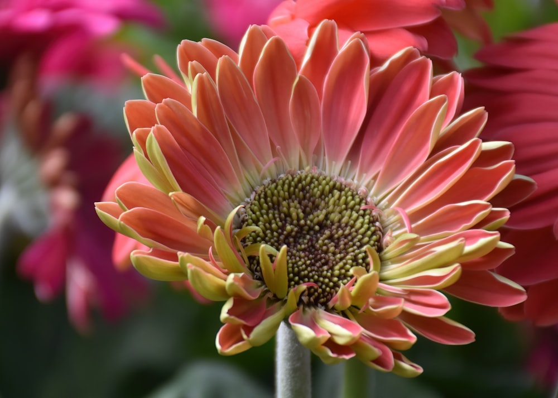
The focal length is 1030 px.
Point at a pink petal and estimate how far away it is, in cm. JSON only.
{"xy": [345, 101], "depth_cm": 22.9}
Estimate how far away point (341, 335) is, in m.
0.194
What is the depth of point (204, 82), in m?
0.214
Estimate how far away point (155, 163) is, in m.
0.204
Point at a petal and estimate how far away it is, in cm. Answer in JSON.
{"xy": [391, 111], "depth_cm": 22.7}
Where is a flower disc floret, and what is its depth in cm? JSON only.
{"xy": [313, 230], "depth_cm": 24.2}
